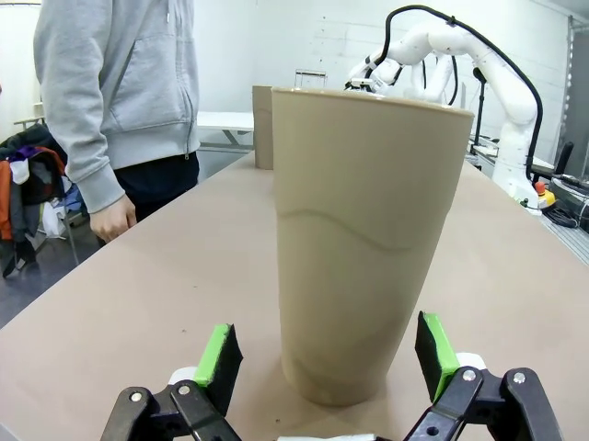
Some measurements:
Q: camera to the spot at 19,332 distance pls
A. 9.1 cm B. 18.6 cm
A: B. 18.6 cm
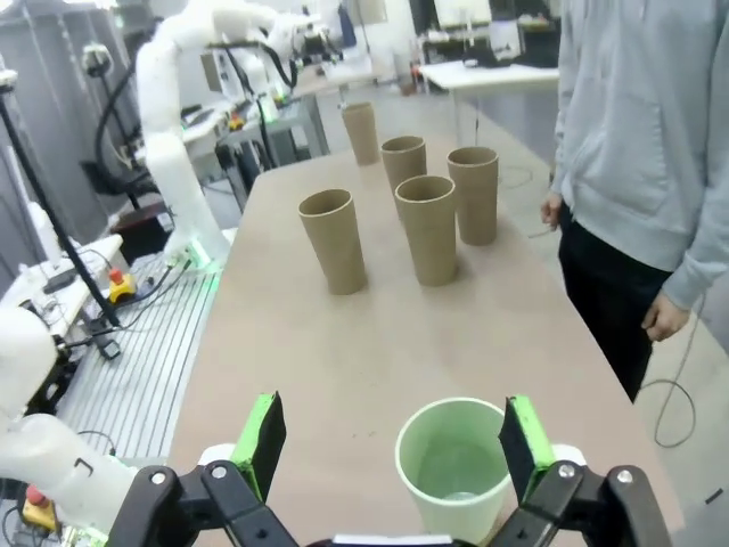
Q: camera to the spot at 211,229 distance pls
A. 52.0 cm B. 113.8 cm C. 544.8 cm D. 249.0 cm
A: B. 113.8 cm
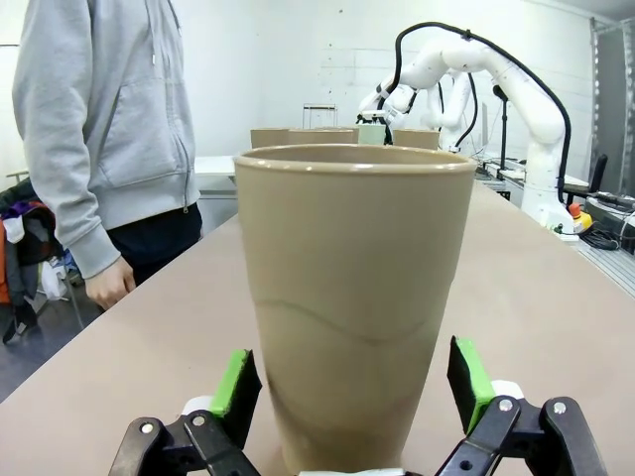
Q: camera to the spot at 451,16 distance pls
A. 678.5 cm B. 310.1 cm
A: B. 310.1 cm
